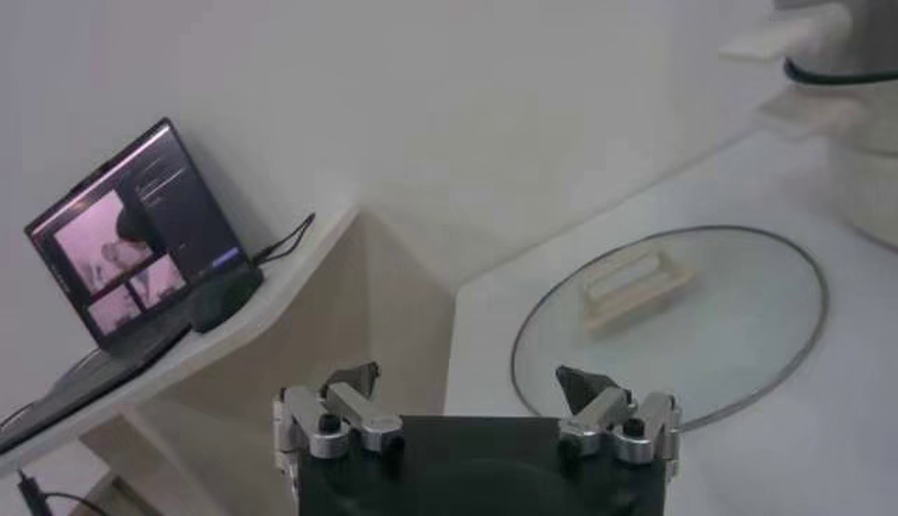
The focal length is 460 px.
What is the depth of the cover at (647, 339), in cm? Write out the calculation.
Actual size ≈ 27.6 cm
Opposite edges: (510, 384), (825, 281)
Size in the image = sqrt((825 - 510)^2 + (384 - 281)^2) = 331 px
Depth = focal length * actual size / size in the image = 460 * 27.6 / 331 = 38.4 cm
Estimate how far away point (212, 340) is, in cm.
43.8
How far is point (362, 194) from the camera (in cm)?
70.7
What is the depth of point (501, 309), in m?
0.604
